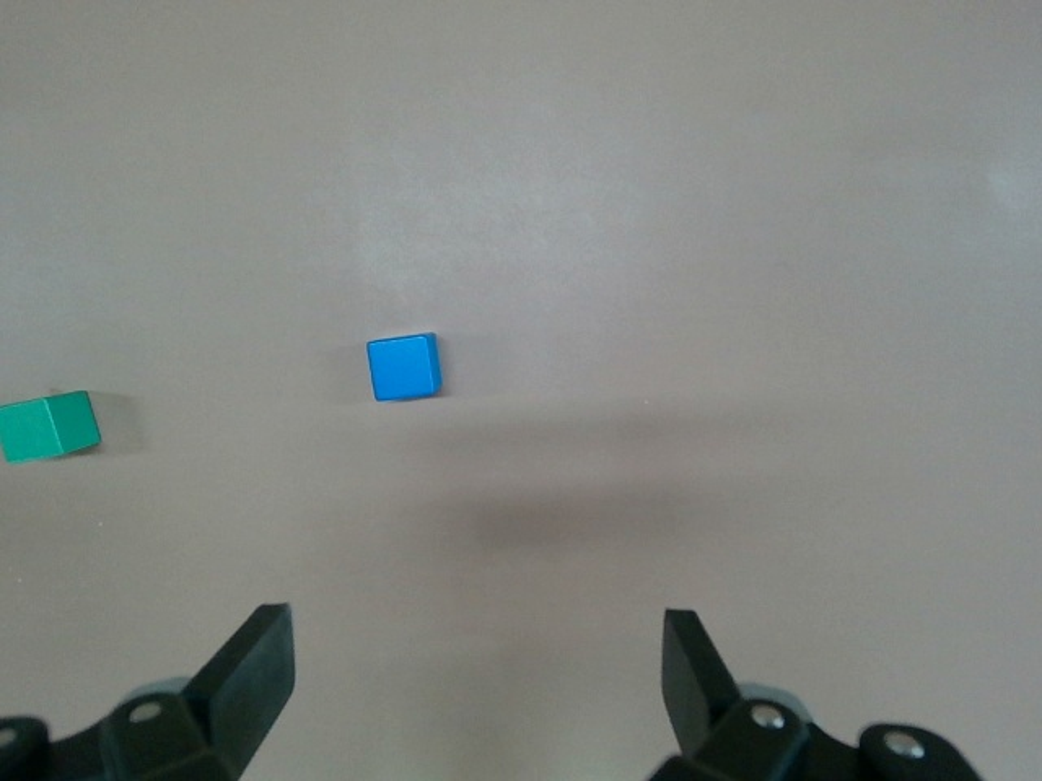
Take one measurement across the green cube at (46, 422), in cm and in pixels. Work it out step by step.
Physical size ≈ 5.2 cm
Edges: (42, 397), (53, 458)
Size in pixels = √((53 − 42)² + (458 − 397)²) = 62 px
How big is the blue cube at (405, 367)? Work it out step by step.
Physical size ≈ 5.6 cm
Edges: (370, 373), (438, 363)
Size in pixels = √((438 − 370)² + (373 − 363)²) = 69 px
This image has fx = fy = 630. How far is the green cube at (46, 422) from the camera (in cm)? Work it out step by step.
Distance = focal length × physical size ÷ size in pixels = 630 × 5.2 ÷ 62 = 52.8 cm
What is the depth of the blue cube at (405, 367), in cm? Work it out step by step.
Distance = focal length × physical size ÷ size in pixels = 630 × 5.6 ÷ 69 = 51.1 cm
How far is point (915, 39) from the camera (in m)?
0.52
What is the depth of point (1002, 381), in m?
0.56
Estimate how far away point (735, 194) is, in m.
0.54
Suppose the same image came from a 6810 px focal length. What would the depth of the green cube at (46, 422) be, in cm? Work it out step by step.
Distance = focal length × physical size ÷ size in pixels = 6810 × 5.2 ÷ 62 = 571.2 cm
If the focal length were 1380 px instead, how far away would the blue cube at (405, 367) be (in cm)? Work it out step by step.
Distance = focal length × physical size ÷ size in pixels = 1380 × 5.6 ÷ 69 = 112.0 cm
